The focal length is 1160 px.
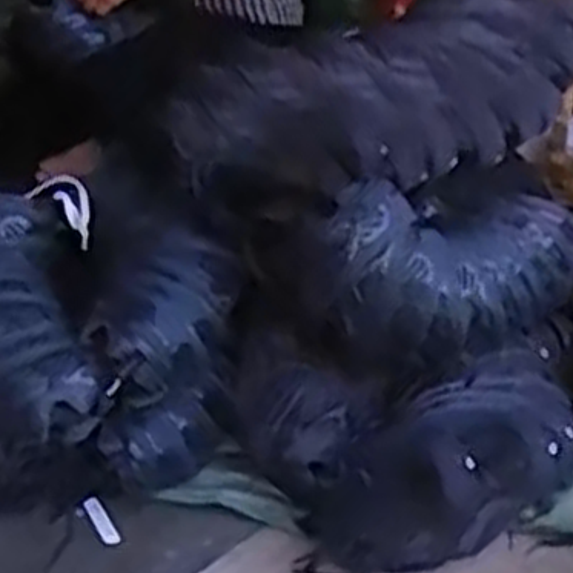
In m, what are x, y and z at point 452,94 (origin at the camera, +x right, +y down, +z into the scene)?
(0.170, -0.196, 1.223)

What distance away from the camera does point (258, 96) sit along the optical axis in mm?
1181

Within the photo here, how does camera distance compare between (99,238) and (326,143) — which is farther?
(99,238)

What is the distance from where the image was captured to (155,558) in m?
1.187

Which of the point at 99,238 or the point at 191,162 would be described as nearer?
the point at 191,162

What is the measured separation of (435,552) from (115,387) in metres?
0.364

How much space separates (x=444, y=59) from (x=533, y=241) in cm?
21.7

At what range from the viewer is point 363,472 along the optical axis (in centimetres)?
112.8

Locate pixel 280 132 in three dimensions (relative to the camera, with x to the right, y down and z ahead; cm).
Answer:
(-0.7, -15.3, 117.6)

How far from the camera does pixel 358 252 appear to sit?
45.41 inches

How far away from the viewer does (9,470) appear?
1208 mm

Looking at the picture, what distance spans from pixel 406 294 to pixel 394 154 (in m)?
0.149

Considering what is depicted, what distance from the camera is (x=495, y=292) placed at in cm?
120.8

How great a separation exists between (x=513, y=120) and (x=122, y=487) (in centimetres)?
56.4

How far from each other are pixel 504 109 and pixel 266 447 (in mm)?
432

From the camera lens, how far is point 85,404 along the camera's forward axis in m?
1.174

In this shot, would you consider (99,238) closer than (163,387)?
No

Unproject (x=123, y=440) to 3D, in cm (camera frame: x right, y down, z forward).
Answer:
(-17.1, 16.1, 120.4)

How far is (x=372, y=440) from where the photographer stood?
45.64 inches

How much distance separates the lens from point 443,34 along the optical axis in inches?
48.38

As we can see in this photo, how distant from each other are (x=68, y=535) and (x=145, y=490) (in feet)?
0.315
